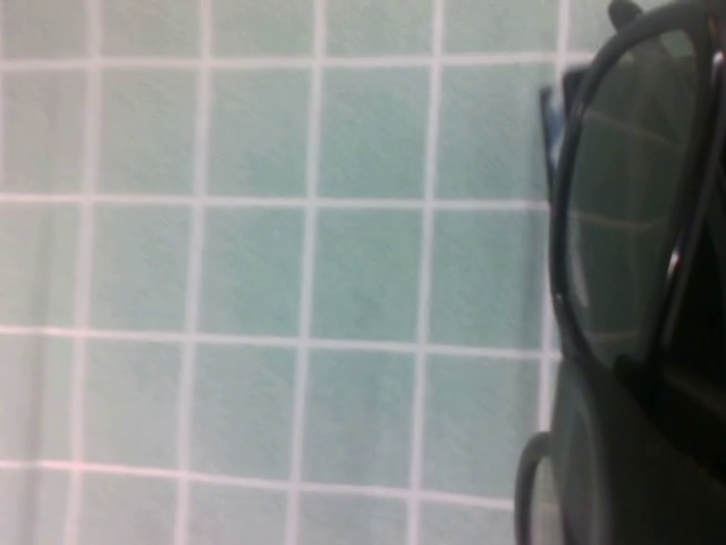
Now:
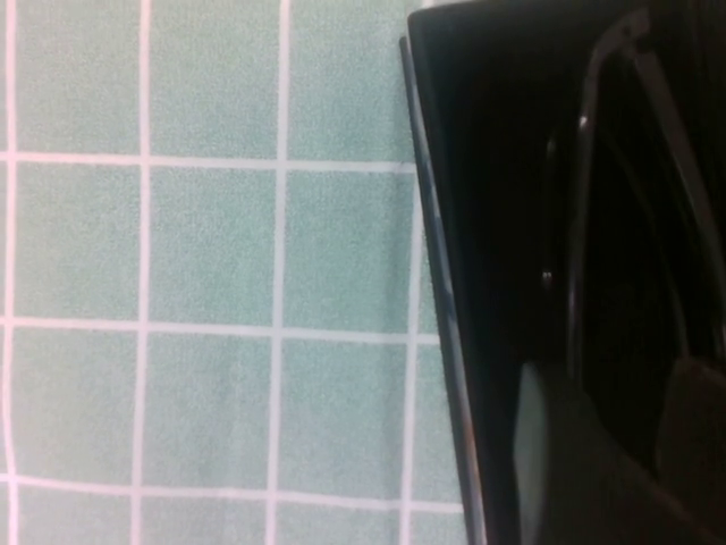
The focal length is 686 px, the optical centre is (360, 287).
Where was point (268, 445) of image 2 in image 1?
[412, 449]
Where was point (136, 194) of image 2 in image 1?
[303, 229]
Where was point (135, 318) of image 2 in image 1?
[297, 335]
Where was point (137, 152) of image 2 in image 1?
[305, 195]
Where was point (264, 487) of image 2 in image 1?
[408, 486]
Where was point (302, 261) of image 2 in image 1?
[444, 287]
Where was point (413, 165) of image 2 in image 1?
[546, 202]
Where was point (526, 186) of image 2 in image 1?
[656, 220]
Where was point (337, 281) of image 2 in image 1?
[475, 304]
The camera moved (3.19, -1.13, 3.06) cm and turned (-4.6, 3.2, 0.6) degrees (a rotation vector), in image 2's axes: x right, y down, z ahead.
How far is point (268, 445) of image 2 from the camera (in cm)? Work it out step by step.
Match in image 1: (412, 449)
Lens distortion: small
Corrected for the turn = (412, 449) rotated by (4.6, -3.2, -0.6) degrees = (374, 391)
Disparity in x = 374 - 268 = 106 px
Pixels from centre = 374 - 360 = 14 px
Depth = (focal length * move right - pixels from centre * move ahead) / disparity = (686 * 3.19 - 14 * 3.06) / 106 = (2188.34 - 42.84) / 106 = 2145.5 / 106 = 20.2 cm
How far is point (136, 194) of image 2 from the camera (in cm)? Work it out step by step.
Match in image 1: (303, 229)
Lens distortion: small
Corrected for the turn = (303, 229) rotated by (4.6, -3.2, -0.6) degrees = (262, 173)
Disparity in x = 262 - 136 = 126 px
Pixels from centre = 262 - 360 = -98 px
Depth = (focal length * move right - pixels from centre * move ahead) / disparity = (686 * 3.19 - (-98) * 3.06) / 126 = (2188.34 - (-299.88)) / 126 = 2488.22 / 126 = 19.7 cm
